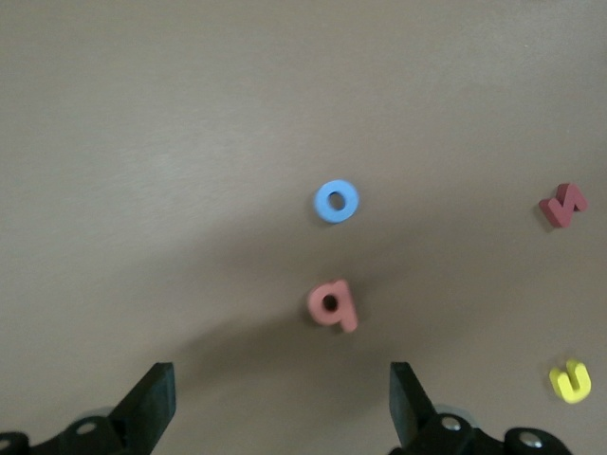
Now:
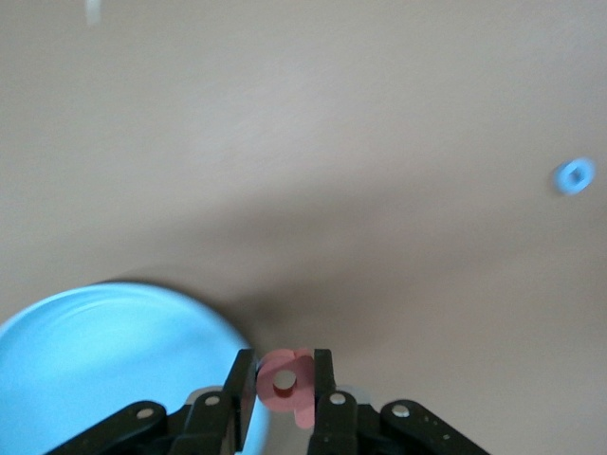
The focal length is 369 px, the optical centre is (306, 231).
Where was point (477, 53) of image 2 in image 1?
[175, 62]
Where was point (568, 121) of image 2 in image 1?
[321, 136]
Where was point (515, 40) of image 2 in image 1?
[226, 41]
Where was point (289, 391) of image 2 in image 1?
moved
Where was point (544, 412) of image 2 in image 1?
out of view
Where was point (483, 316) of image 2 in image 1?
[252, 399]
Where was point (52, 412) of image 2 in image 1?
out of view
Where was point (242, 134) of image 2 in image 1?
out of view
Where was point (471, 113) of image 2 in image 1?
[182, 137]
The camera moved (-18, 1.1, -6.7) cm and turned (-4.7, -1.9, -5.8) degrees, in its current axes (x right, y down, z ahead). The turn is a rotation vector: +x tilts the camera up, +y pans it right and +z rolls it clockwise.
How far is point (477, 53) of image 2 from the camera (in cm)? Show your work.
In image 1: (175, 62)
Lens distortion: small
Without the rotation = (175, 62) rotated by (4.7, 1.9, 5.8) degrees = (203, 14)
Parallax in x = 203 − 477 = -274 px
Pixels from centre = 203 − 306 = -103 px
Depth = (focal length × move right − pixels from centre × move ahead) ÷ parallax = (369 × (-18) − (-103) × (-6.7)) ÷ (-274) = (-6642 − 690.1) ÷ (-274) = -7332.1 ÷ (-274) = 26.8 cm
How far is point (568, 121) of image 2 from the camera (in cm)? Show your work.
In image 1: (321, 136)
Lens distortion: small
Without the rotation = (321, 136) rotated by (4.7, 1.9, 5.8) degrees = (345, 105)
Parallax in x = 345 − 568 = -223 px
Pixels from centre = 345 − 306 = 39 px
Depth = (focal length × move right − pixels from centre × move ahead) ÷ parallax = (369 × (-18) − 39 × (-6.7)) ÷ (-223) = (-6642 − (-261.3)) ÷ (-223) = -6380.7 ÷ (-223) = 28.6 cm
